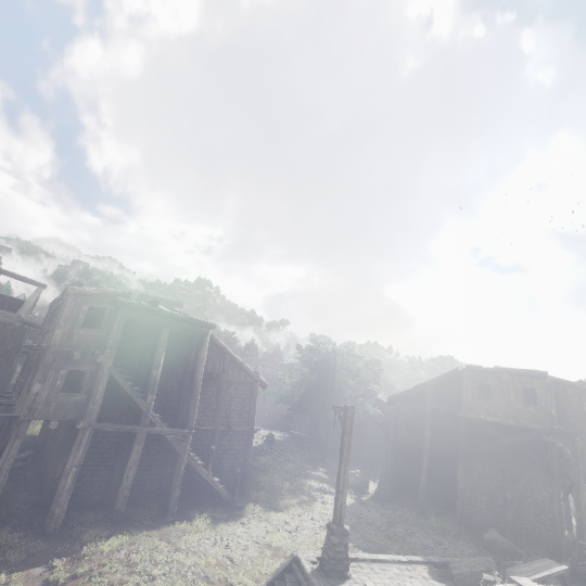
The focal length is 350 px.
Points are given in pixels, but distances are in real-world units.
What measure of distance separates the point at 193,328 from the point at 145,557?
9.53m

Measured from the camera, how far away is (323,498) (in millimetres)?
22194

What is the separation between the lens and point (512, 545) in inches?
695

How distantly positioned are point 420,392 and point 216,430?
17.1 meters

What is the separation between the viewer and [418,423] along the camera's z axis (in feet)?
87.9

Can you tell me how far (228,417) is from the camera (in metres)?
21.7

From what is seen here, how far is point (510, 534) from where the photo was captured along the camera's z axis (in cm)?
2054

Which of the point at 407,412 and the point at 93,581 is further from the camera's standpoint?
the point at 407,412

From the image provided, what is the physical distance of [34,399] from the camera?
14.2 meters

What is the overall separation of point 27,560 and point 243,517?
9.11m

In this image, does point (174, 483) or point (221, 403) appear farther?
point (221, 403)

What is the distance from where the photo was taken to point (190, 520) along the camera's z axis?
16.9 metres

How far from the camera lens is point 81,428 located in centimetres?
1506

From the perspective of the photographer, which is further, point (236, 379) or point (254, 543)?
point (236, 379)

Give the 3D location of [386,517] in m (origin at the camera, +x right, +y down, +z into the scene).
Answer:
(5.75, 13.69, 21.58)

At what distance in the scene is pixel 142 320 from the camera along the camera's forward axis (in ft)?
56.1

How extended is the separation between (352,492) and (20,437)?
1979 centimetres

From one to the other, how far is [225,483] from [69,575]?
33.2ft

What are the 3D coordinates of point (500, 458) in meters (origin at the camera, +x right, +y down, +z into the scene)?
(13.06, 10.43, 21.96)

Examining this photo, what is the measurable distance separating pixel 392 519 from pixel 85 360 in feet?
63.1

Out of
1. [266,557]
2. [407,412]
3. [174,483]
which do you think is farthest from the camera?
[407,412]

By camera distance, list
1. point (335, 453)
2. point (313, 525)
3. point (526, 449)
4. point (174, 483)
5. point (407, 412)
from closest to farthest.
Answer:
point (174, 483)
point (313, 525)
point (526, 449)
point (407, 412)
point (335, 453)

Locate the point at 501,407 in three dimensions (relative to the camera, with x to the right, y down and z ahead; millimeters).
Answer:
(12586, 6938, 20942)
